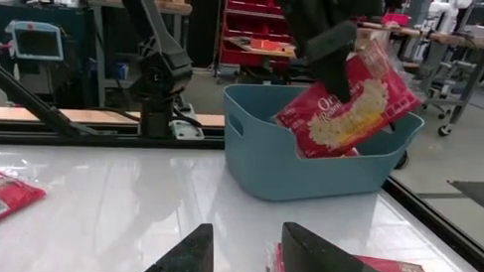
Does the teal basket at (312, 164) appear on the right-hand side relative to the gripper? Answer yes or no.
Yes.

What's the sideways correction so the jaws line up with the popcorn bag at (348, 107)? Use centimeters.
16.7 cm to the right.

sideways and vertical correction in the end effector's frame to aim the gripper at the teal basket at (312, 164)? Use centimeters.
11.2 cm to the right and 6.8 cm down.

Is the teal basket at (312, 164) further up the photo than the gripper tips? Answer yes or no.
Yes.

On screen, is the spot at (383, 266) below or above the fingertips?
Below.

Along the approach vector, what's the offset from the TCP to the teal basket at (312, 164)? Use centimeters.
29.4 cm.

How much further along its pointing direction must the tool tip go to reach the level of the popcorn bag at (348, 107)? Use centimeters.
34.1 cm.

